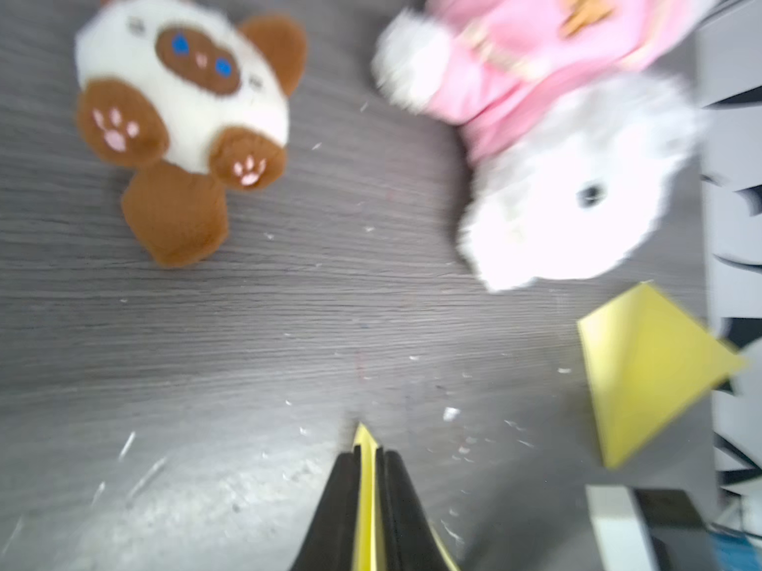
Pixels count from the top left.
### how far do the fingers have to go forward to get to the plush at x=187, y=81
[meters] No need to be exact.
0.08 meters

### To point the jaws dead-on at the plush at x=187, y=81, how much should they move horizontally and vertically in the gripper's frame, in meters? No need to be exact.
left: 0.06 meters; up: 0.10 meters

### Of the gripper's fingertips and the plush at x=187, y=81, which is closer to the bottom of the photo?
the gripper's fingertips

